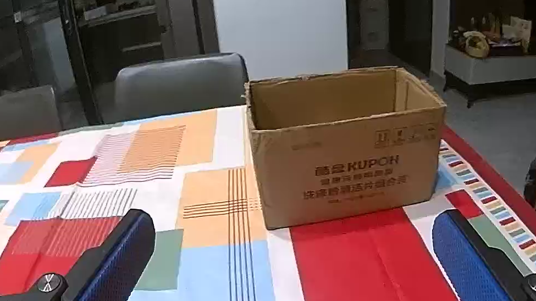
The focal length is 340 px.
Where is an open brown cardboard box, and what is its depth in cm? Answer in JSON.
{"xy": [347, 177], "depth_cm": 39.5}
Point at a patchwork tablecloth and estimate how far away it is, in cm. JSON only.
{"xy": [210, 292], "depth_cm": 33.1}
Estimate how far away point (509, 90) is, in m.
2.452
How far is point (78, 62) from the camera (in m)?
1.472
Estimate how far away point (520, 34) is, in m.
2.221
